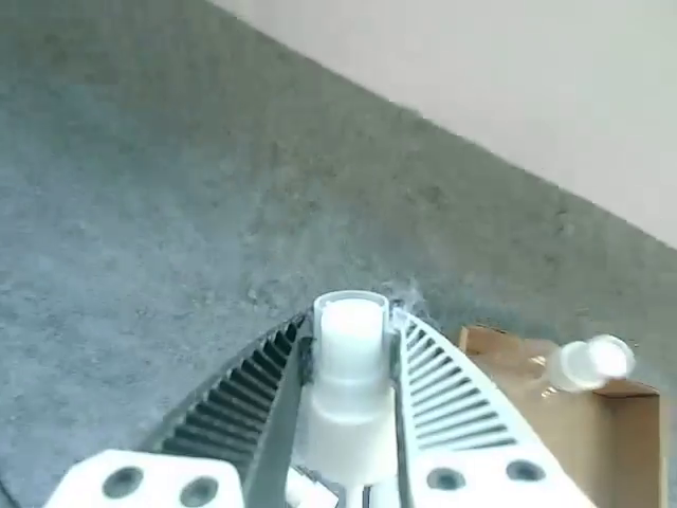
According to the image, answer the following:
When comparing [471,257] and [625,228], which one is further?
[625,228]

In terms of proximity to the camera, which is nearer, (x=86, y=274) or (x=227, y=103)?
(x=86, y=274)

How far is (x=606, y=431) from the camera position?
348 millimetres

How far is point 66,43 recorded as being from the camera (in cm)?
36.1

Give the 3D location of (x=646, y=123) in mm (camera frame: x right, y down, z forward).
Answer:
(216, -91, 335)

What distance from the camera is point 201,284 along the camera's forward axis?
325mm

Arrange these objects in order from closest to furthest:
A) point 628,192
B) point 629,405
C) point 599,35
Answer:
1. point 599,35
2. point 629,405
3. point 628,192

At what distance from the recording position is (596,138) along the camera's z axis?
1.189 ft

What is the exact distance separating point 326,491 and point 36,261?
9.11 inches

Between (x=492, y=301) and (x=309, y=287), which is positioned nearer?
(x=309, y=287)

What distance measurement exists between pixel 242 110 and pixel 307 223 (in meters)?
0.10

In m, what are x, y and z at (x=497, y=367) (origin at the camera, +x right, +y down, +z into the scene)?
(0.116, 0.083, 0.347)

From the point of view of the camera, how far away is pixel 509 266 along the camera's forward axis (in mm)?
380

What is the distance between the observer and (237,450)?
85 millimetres

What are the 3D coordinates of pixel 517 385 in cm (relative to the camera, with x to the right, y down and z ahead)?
(13.0, 9.6, 34.6)

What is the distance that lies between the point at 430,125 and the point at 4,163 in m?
0.32

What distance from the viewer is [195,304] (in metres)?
0.32

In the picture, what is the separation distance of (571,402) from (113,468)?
35.2 centimetres

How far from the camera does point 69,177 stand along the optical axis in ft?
1.08

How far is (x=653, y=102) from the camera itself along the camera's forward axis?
0.32 m

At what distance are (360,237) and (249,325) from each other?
4.14 inches

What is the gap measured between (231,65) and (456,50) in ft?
0.58

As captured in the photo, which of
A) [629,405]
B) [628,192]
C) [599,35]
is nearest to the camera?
[599,35]
